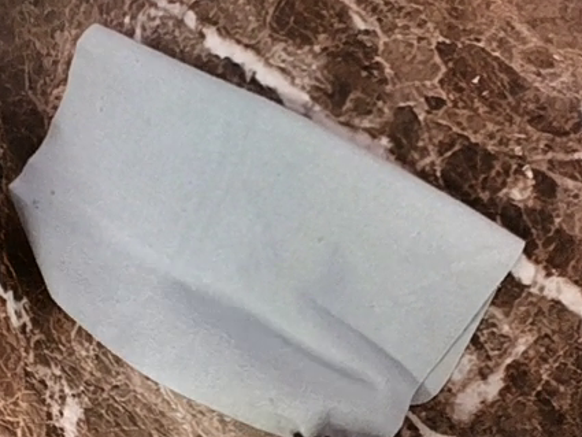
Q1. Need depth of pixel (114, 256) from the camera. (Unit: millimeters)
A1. 129 mm, roughly.

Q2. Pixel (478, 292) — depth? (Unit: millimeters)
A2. Around 102 mm.

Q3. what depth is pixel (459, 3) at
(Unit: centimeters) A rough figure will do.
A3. 11 cm.

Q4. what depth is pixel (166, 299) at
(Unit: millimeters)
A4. Looks like 124 mm.

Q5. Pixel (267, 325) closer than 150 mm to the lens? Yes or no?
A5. Yes.

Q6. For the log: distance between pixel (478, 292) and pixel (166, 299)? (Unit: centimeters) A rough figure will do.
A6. 8 cm or so.

